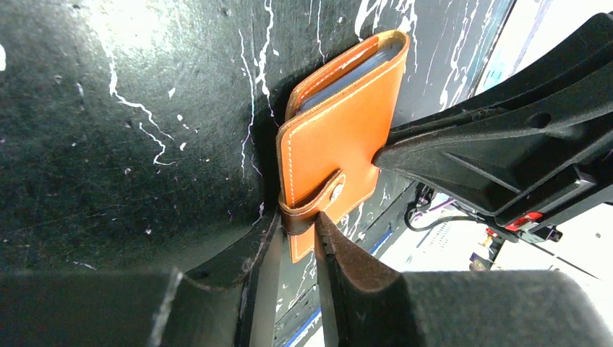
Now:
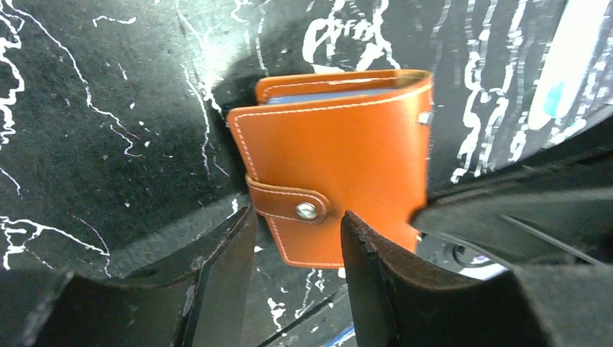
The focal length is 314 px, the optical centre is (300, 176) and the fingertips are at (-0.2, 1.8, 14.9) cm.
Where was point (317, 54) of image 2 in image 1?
[364, 26]
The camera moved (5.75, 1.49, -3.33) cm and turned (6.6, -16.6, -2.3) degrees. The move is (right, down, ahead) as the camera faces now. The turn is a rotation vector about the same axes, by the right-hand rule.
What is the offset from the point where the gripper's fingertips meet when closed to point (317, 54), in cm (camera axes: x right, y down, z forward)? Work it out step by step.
Match in image 1: (364, 26)
Lens distortion: small
Corrected for the turn = (364, 26) rotated by (-6.6, 16.6, 2.3) degrees = (468, 60)
Shift in x = 468 - 317 = 151 px
Pixels from centre = 468 - 300 = 168 px
Depth = (focal length * move right - pixels from centre * move ahead) / shift = (314 * 5.75 - 168 * (-3.33)) / 151 = (1805.5 - (-559.44)) / 151 = 2364.94 / 151 = 15.7 cm
Right of the camera = (x - centre x) * depth / focal length = (317 - 300) * 15.7 / 314 = 0.8 cm
Down from the camera = (y - centre y) * depth / focal length = (54 - 176) * 15.7 / 314 = -6.1 cm
From the fingertips = (right, down, depth) - fingertips = (0.8, -6.1, 15.7) - (-0.2, 1.8, 14.9) = (1.0, -7.9, 0.8) cm
If I closed now, would that point be between the fingertips? no
